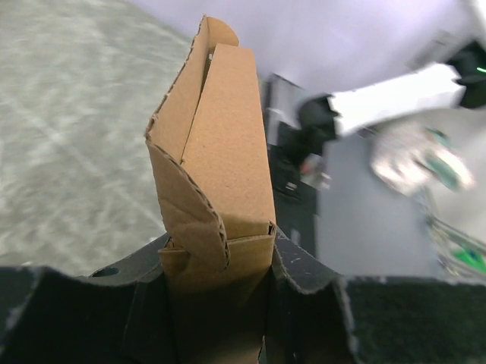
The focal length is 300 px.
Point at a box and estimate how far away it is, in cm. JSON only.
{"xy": [205, 134], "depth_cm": 10.9}
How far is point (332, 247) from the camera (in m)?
0.566
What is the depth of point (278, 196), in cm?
56.3
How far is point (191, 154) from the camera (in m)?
0.098
